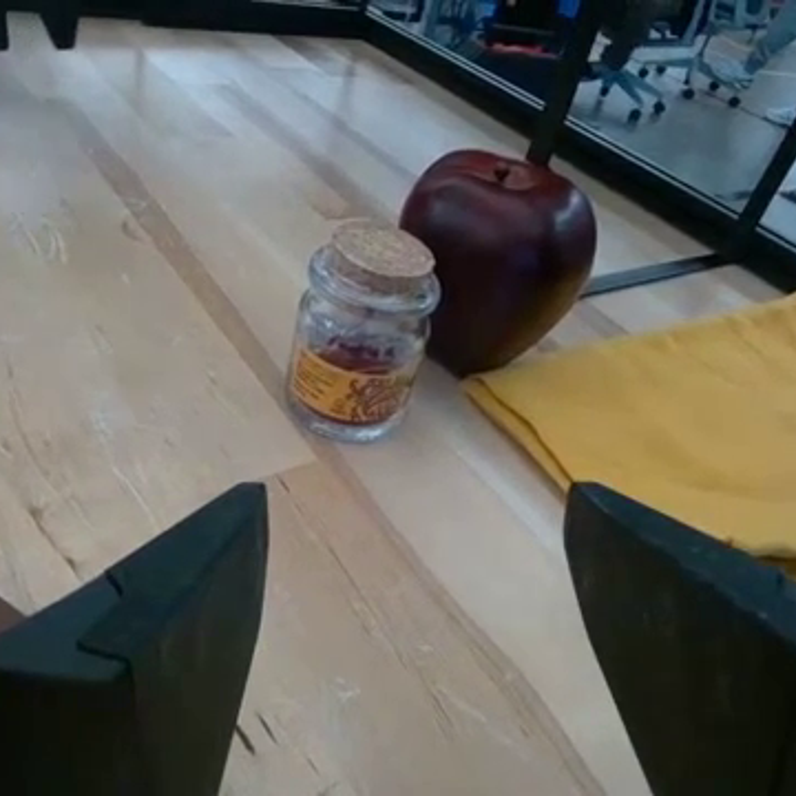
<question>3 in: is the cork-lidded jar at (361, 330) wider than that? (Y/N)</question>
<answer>N</answer>
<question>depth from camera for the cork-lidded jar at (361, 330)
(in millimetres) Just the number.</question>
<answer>205</answer>
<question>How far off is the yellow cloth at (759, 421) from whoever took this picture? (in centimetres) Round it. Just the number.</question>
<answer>28</answer>
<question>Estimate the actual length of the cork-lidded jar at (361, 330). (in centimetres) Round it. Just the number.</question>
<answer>7</answer>
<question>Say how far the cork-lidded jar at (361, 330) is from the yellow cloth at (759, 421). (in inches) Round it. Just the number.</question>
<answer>7</answer>
